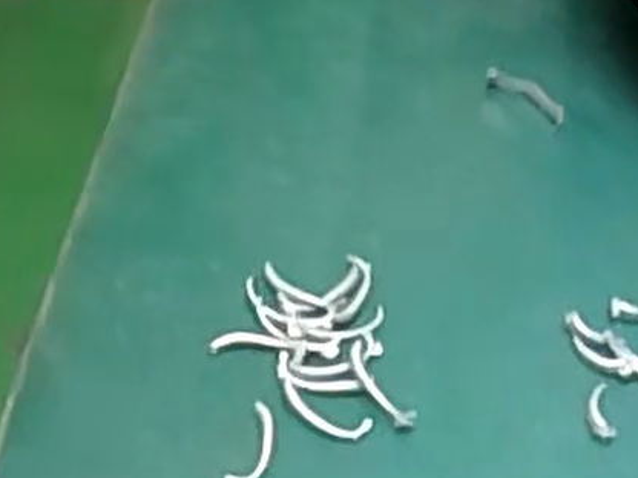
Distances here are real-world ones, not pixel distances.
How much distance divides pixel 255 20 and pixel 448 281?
15.1 cm

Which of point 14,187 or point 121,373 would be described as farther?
point 14,187

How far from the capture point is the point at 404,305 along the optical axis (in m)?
0.393

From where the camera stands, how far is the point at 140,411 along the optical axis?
361 millimetres

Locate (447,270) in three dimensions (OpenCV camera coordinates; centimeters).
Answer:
(4.2, 1.0, 40.4)

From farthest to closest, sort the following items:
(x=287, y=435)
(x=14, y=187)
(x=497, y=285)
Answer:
1. (x=14, y=187)
2. (x=497, y=285)
3. (x=287, y=435)

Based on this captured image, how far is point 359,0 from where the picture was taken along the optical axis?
1.638ft

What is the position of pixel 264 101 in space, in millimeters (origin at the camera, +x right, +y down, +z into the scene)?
(-21, -51, 458)

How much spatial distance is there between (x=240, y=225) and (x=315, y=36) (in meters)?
0.110

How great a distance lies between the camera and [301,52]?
0.476 meters

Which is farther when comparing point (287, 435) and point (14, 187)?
point (14, 187)

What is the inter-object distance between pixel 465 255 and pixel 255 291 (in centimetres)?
7.2

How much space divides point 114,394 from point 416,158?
0.142m

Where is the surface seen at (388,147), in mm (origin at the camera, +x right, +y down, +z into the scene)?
(25, -33, 439)

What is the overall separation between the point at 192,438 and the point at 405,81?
6.94 inches

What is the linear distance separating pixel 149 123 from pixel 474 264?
0.132 meters

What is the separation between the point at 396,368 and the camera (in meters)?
0.378

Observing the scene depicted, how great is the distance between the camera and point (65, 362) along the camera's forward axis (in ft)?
1.217

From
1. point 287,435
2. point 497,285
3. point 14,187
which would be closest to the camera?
point 287,435

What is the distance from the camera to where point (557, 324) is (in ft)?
1.284

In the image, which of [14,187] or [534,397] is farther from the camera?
[14,187]

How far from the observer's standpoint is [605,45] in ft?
1.586

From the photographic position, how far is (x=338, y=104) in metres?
0.455
